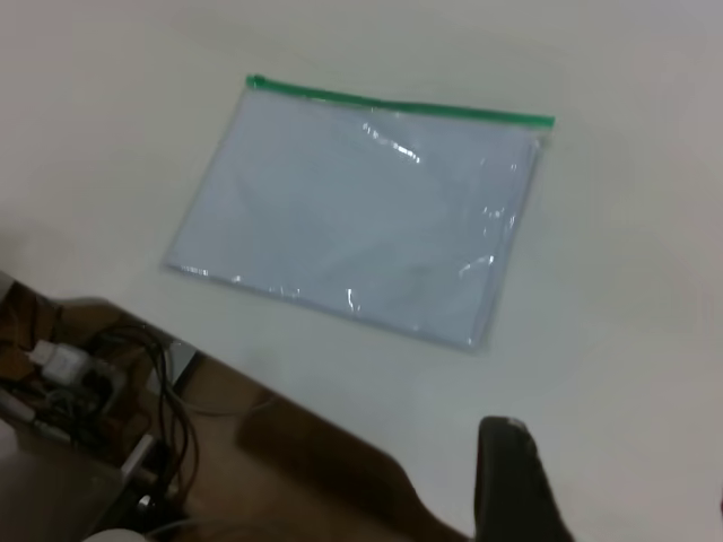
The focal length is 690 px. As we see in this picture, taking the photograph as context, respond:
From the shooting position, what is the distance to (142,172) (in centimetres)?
70.8

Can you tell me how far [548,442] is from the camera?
1.769ft

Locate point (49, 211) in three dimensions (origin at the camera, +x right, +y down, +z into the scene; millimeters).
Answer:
(-312, -66, 707)

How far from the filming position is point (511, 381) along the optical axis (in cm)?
56.3

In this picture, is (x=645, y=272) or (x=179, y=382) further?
(x=179, y=382)

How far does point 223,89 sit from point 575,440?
493 millimetres

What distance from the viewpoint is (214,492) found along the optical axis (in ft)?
4.640

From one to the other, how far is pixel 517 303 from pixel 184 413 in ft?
3.526

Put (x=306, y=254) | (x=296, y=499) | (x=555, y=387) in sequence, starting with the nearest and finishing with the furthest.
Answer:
(x=555, y=387) → (x=306, y=254) → (x=296, y=499)

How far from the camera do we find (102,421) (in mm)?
1511

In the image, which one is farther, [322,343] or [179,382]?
[179,382]

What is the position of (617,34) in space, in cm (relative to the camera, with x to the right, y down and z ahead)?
(25.8, -23.9, 68.2)

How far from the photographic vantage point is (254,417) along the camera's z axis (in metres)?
1.465

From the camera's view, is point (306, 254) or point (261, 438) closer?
point (306, 254)

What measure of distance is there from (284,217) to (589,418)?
32.5 cm

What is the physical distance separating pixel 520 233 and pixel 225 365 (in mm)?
287

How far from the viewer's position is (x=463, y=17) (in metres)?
0.721

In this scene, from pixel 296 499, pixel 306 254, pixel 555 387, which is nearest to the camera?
pixel 555 387

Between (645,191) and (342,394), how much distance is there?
32.1 cm

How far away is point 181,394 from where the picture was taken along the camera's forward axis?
1.513m

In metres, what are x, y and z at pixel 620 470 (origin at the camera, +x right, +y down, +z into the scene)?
(0.200, 0.146, 0.523)

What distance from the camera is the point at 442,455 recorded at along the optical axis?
54.7 cm

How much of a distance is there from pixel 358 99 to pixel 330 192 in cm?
10.9
